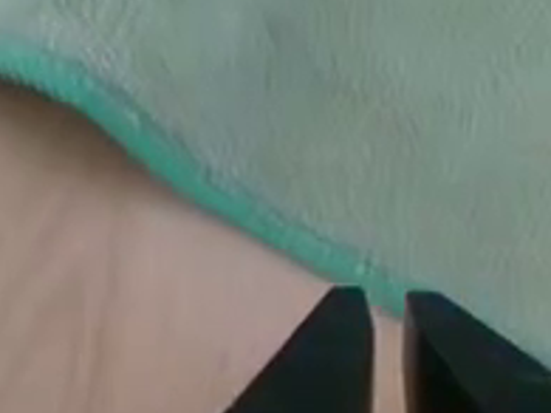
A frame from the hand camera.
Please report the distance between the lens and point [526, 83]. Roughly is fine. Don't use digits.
twenty centimetres
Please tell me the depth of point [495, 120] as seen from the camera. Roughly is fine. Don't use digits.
twenty centimetres
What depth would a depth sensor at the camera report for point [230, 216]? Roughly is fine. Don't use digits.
nineteen centimetres
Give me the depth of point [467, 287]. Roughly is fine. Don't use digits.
nineteen centimetres
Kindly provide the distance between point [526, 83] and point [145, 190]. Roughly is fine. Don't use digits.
nine centimetres
